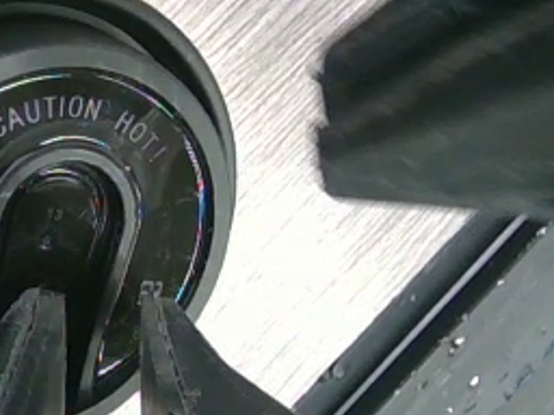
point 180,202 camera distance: 15.2 centimetres.
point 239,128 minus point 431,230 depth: -7.7 centimetres.
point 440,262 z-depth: 37.9 centimetres.
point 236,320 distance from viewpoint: 31.2 centimetres.
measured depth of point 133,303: 15.4 centimetres.
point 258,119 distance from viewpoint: 28.9 centimetres.
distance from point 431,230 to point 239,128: 11.2 centimetres.
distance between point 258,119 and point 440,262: 12.8 centimetres.
